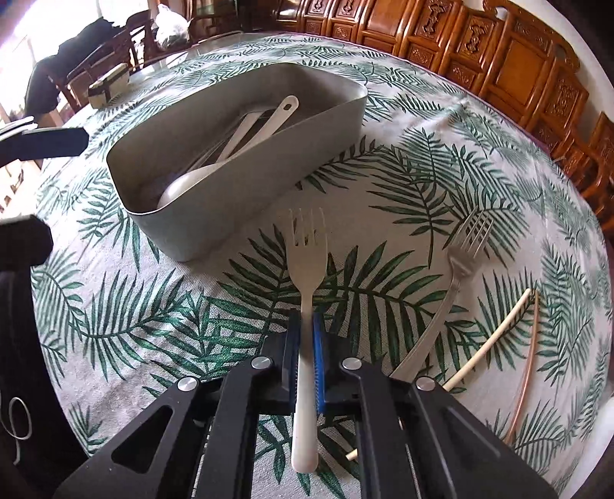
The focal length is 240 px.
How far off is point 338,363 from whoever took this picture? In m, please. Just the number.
0.081

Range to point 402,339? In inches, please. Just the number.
5.0

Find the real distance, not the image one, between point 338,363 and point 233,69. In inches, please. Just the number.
18.7

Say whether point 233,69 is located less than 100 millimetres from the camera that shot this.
No.

